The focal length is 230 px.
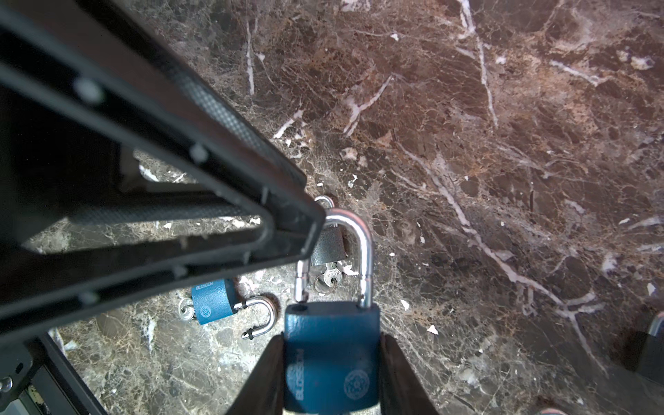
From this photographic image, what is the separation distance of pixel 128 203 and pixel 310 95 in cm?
20.1

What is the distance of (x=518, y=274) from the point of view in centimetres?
19.1

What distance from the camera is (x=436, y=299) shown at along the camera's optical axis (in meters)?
0.197

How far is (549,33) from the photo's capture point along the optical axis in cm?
21.3

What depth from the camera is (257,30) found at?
0.849 feet

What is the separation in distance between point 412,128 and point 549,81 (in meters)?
0.124

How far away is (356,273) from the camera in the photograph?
0.686ft

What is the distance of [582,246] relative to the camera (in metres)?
0.187

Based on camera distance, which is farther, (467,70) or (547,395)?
(467,70)

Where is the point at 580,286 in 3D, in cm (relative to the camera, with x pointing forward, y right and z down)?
(18.3, 19.9, 5.3)

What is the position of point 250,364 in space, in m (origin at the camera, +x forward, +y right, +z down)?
(0.212, -0.071, 0.127)

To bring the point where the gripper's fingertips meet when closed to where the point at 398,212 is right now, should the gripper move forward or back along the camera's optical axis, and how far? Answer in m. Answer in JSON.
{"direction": "forward", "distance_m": 0.116}

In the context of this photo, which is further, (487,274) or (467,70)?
(467,70)

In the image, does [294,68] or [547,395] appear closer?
[547,395]

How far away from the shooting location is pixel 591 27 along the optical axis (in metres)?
0.208

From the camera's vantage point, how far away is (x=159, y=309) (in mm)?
231

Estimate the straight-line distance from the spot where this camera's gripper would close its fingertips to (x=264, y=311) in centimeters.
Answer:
14.0

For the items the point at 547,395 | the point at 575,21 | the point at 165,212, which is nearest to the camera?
the point at 165,212

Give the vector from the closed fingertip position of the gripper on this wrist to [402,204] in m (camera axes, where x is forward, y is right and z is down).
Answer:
(0.117, 0.067, -0.060)

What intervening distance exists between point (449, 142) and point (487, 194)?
0.054m

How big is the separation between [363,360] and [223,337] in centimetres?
18.5

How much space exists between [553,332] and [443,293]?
8.4 centimetres

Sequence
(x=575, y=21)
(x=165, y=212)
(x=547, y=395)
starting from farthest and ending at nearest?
(x=575, y=21), (x=547, y=395), (x=165, y=212)

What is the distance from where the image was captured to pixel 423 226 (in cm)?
20.6

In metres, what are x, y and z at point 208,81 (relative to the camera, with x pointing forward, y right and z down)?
(0.259, -0.135, -0.140)

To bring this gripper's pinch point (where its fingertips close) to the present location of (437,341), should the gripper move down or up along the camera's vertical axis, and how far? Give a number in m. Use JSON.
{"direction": "down", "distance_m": 0.048}

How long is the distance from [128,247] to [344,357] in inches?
2.82
